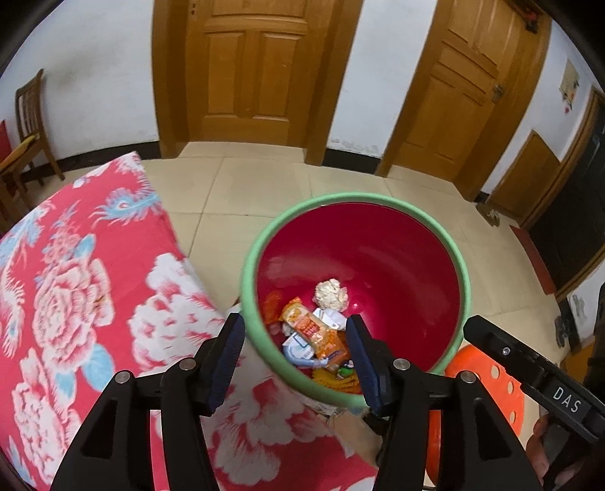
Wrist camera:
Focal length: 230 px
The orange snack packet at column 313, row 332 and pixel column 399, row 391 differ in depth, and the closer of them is pixel column 399, row 391.
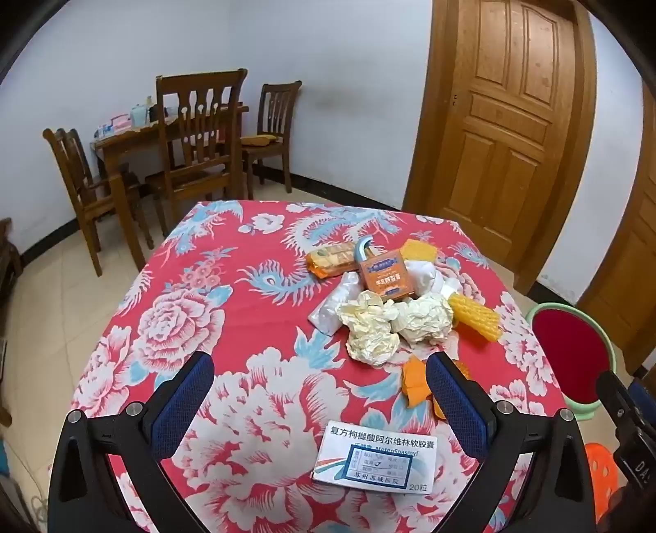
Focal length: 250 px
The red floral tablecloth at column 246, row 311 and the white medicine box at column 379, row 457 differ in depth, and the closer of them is the white medicine box.
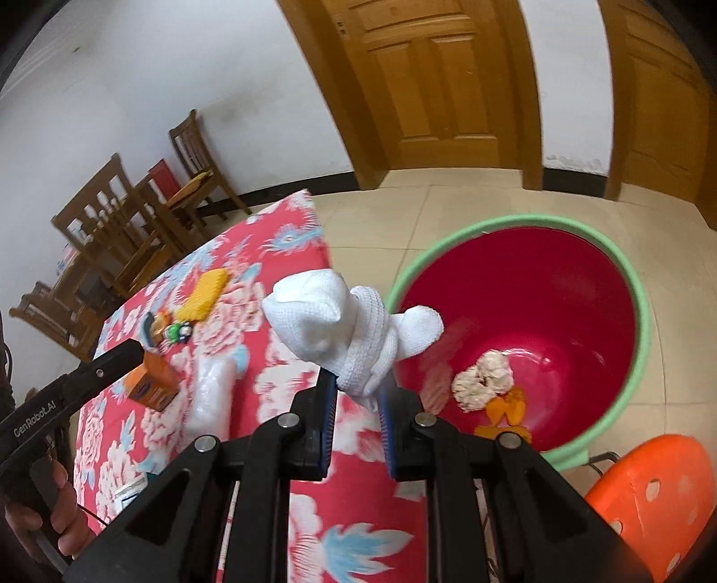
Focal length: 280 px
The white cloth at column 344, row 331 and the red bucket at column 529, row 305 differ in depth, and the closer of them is the white cloth.
